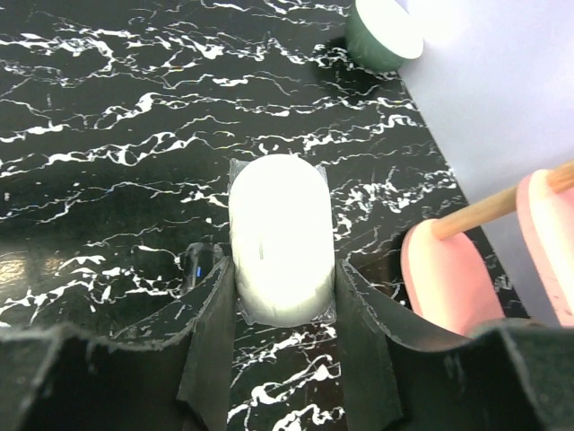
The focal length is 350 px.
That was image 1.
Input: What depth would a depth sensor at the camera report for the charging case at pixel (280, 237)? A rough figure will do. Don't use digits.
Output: Thirteen centimetres.
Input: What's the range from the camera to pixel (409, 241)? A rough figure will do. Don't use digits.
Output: Fifty centimetres.
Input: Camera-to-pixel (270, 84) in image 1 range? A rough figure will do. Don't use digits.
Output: Fifty-two centimetres.
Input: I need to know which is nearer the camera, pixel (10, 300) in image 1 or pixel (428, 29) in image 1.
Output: Pixel (10, 300) in image 1.
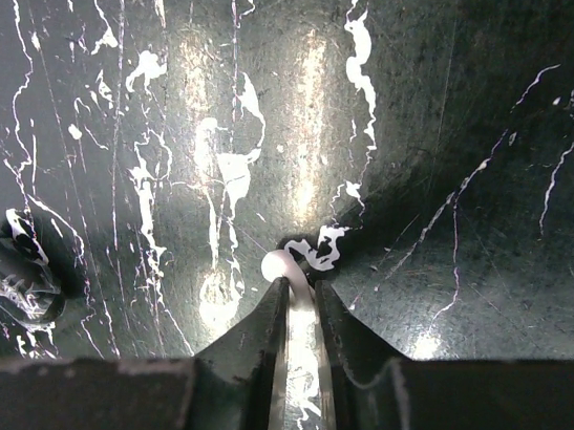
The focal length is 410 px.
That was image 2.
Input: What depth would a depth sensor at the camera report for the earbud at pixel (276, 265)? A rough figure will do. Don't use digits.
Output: Sixteen centimetres.
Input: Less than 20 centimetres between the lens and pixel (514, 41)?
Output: Yes.
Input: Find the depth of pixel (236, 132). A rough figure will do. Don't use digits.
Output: Fifteen centimetres.
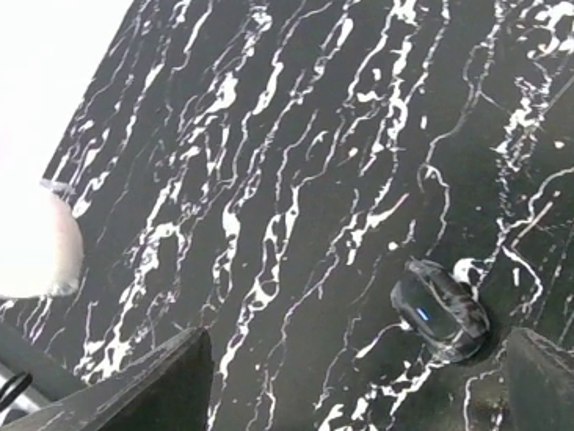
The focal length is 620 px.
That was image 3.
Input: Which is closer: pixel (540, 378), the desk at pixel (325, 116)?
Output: Pixel (540, 378).
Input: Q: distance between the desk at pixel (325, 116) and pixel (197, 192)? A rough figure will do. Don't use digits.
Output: Fourteen centimetres.
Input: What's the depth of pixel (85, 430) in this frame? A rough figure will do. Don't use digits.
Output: Nine centimetres.
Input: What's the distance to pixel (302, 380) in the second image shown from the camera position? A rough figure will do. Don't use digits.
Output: Nineteen centimetres.
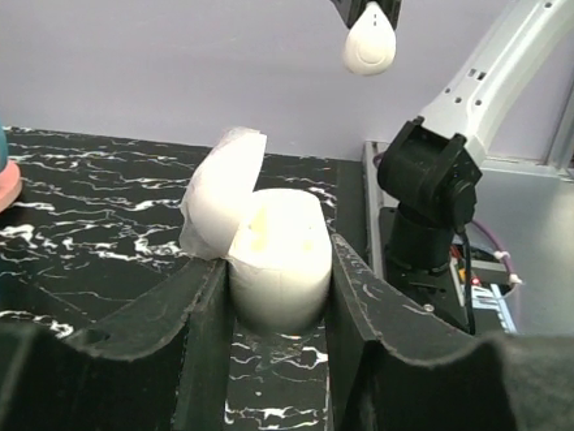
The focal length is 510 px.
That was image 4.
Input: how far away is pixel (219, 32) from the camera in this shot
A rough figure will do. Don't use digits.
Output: Seventy-four centimetres.
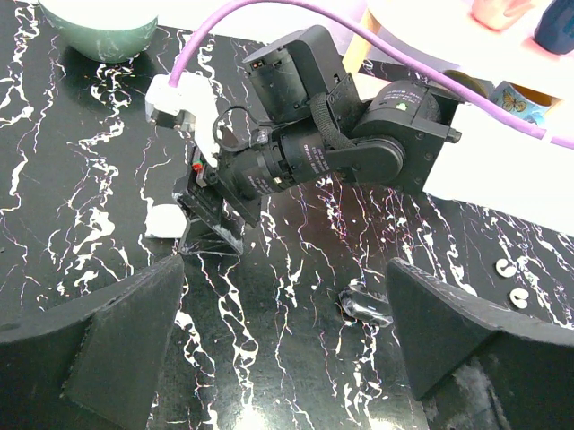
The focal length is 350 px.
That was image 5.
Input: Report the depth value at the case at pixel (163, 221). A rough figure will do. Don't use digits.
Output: Forty centimetres.
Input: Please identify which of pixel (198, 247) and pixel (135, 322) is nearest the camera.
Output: Pixel (135, 322).
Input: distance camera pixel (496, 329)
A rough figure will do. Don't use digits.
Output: Seven centimetres.
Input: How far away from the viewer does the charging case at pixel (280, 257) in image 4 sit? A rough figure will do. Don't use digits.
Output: Eleven centimetres.
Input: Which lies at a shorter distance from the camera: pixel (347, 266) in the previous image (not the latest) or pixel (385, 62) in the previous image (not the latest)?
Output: Pixel (347, 266) in the previous image (not the latest).
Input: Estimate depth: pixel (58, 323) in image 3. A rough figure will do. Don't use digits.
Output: Sixty-one centimetres.
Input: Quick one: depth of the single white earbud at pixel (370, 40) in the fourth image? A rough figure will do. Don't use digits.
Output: Fifteen centimetres.
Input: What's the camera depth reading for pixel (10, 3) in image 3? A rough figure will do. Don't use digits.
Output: Seventy-two centimetres.
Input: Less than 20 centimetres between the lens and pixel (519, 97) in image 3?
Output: No.
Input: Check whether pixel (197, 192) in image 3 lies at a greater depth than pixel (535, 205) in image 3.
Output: Yes.
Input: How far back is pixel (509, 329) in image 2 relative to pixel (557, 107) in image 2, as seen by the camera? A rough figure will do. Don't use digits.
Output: Three centimetres.
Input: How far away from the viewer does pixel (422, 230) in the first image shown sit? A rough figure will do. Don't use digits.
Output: Fifty-two centimetres.
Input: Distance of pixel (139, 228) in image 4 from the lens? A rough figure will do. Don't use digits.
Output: Fifty-eight centimetres.
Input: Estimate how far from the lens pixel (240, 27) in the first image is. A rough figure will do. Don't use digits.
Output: Fifty-four centimetres.
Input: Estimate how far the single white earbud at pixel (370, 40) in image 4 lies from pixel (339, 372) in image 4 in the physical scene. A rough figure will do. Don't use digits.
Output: Ten centimetres.
